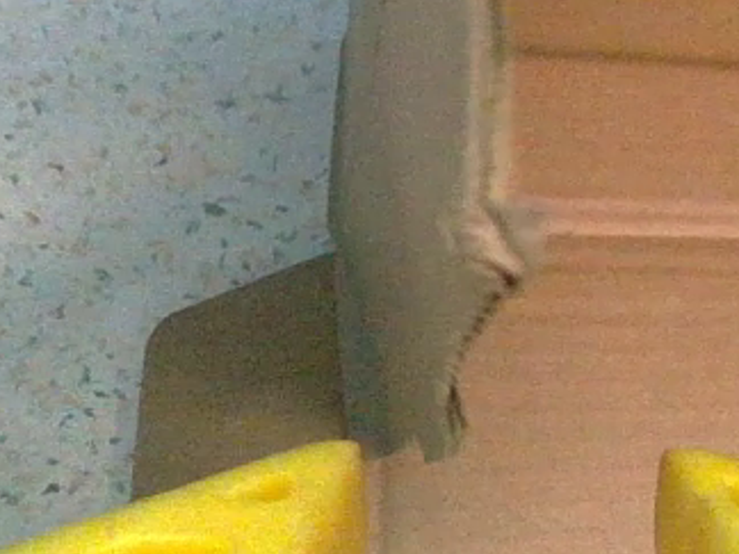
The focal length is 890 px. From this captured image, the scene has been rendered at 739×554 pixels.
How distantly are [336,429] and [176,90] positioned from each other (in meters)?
0.09

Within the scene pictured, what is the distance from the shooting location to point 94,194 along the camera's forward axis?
0.658ft

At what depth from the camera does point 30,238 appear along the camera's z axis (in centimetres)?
19.6

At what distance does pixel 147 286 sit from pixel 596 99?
0.12 meters

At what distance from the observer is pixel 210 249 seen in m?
0.20

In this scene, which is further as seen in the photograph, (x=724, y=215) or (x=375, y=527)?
(x=724, y=215)

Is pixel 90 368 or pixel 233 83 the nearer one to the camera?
pixel 90 368

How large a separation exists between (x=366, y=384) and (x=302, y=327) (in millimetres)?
18

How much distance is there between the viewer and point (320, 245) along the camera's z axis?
204 mm

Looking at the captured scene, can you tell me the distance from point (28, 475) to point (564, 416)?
10.9 cm

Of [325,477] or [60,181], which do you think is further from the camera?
[60,181]

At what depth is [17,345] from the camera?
0.19m

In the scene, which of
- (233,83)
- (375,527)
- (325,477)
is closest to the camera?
(325,477)

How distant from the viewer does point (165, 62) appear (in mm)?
211

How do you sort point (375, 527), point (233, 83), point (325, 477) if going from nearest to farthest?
point (325, 477), point (375, 527), point (233, 83)

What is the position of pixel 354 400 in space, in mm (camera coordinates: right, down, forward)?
(-2, 25, 192)

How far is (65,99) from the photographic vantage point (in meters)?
0.21

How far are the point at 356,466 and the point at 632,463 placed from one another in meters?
0.12

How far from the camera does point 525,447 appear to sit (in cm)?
19.6

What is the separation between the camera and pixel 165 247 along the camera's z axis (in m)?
0.20

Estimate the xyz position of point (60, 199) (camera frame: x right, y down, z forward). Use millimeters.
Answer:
(-65, -17, 200)

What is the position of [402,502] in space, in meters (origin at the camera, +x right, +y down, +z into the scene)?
(0.007, 0.046, 0.190)

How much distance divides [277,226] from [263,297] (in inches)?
0.67
